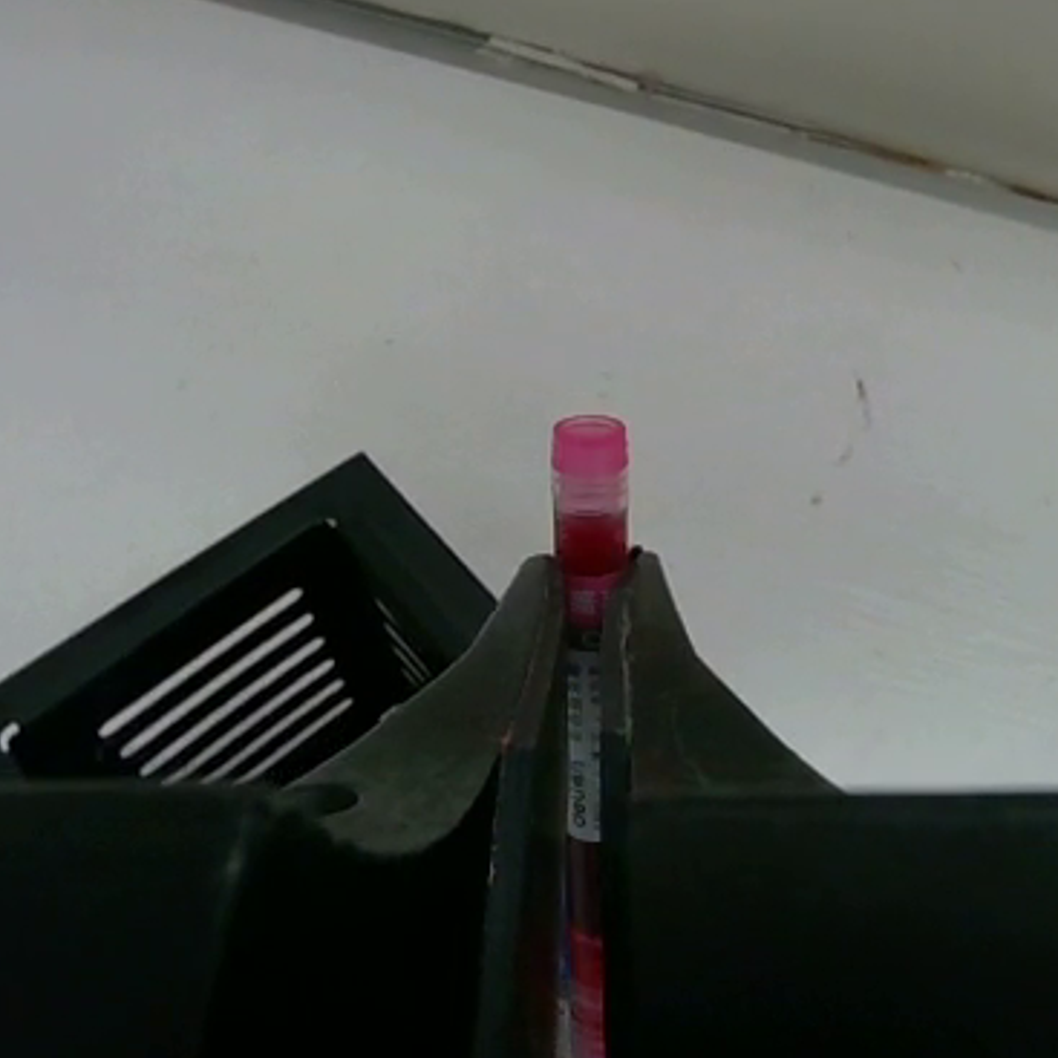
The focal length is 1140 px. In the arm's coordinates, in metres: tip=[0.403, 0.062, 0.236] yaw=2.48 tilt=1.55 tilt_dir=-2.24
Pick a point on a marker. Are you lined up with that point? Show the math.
Marker: pixel (586, 442)
Spot straight below the gripper: (599, 582)
Error right in the picture ≈ -0.002 m
Error up in the picture ≈ 0.009 m
Picture right, in the arm's axes = (cos(yaw), sin(yaw)) = (cos(2.48), sin(2.48)) = (-0.789, 0.614)
Picture up, in the arm's axes = (-sin(yaw), cos(yaw)) = (-0.614, -0.789)
Move = error right × picture right + error up × picture up = -0.002 × (-0.789, 0.614) + 0.009 × (-0.614, -0.789) = (-0.004, -0.008) m
Target = tip + move = (0.403, 0.062) + (-0.004, -0.008) = (0.399, 0.054) m
Distance to move = √((-0.004)² + (-0.008)²) = 0.009 m
Lined up (within 0.02 m)? 0.009 < 0.02, so yes
